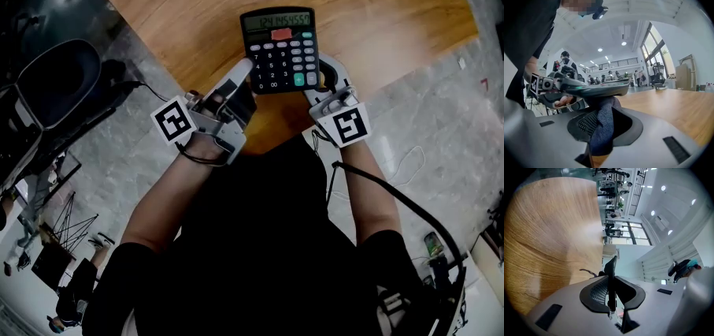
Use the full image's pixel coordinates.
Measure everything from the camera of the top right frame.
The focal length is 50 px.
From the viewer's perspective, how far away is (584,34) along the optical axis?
116.76 inches

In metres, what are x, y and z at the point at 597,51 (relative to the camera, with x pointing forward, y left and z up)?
(5.143, 1.255, 3.473)

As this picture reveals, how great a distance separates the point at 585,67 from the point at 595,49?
2609mm

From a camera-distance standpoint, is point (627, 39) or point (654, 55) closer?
point (654, 55)

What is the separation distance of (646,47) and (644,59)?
1.086m

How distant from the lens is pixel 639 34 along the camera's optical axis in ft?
9.473

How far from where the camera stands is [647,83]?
405.4cm

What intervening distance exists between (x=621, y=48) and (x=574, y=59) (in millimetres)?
5706

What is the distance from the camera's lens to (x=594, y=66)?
6087 mm

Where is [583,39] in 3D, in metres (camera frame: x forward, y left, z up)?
(3.409, 2.141, 3.677)

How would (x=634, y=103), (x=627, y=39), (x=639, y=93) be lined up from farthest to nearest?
(x=627, y=39), (x=639, y=93), (x=634, y=103)

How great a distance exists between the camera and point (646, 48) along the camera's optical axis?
339.9 centimetres

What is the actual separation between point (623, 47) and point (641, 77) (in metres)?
3.484

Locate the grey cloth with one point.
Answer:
(600, 129)

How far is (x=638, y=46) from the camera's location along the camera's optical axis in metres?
4.277

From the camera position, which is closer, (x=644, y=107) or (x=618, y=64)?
(x=644, y=107)

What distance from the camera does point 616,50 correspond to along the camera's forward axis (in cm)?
521.3

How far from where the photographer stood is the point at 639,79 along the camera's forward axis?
438.0 centimetres
